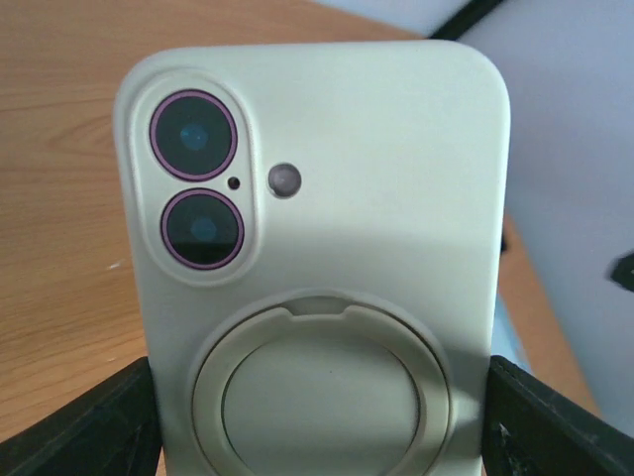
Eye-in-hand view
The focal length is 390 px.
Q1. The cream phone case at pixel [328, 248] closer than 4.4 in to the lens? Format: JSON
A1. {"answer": true}

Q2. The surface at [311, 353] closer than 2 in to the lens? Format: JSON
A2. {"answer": false}

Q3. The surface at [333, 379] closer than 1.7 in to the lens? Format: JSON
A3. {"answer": false}

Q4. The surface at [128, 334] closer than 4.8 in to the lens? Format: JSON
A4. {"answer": false}

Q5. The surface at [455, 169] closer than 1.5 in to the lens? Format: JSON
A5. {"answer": false}

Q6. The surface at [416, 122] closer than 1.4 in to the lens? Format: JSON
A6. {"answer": false}

